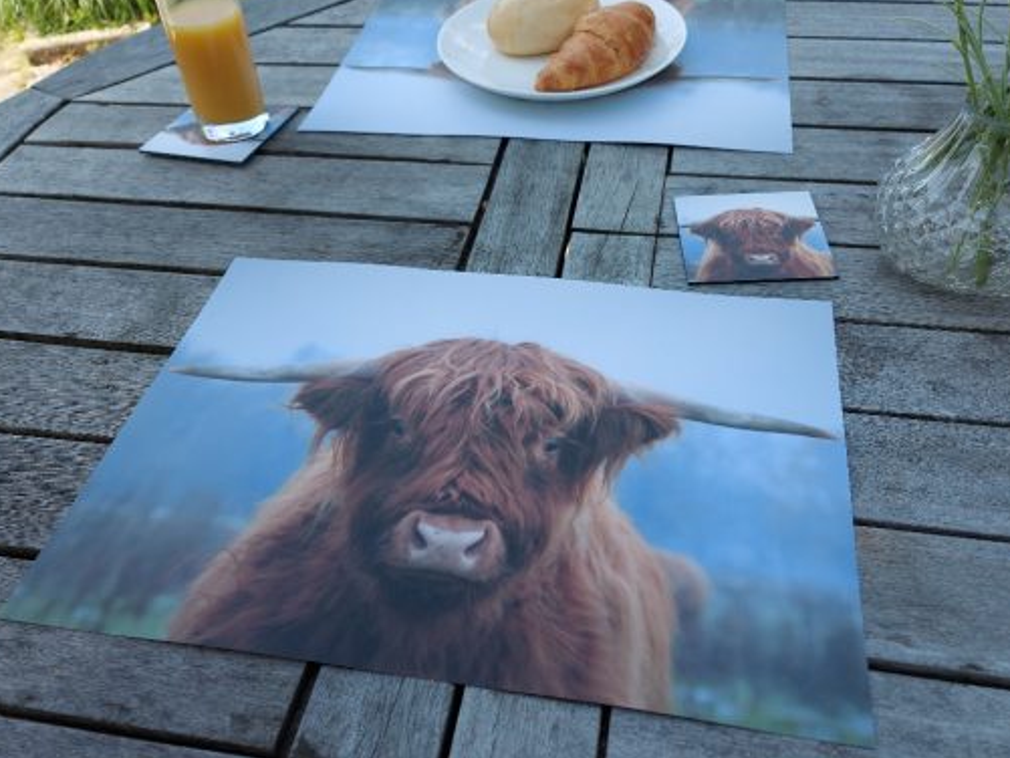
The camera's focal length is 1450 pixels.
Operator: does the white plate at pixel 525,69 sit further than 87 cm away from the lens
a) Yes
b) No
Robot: a
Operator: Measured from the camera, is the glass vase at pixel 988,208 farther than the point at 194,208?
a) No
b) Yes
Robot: a
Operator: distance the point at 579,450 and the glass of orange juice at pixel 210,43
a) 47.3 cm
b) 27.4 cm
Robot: a
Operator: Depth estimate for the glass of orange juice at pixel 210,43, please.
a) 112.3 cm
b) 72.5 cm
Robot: a
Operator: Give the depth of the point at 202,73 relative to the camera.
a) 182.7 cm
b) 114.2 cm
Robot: b
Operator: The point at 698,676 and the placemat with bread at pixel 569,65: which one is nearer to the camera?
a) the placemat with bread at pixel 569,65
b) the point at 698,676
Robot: b
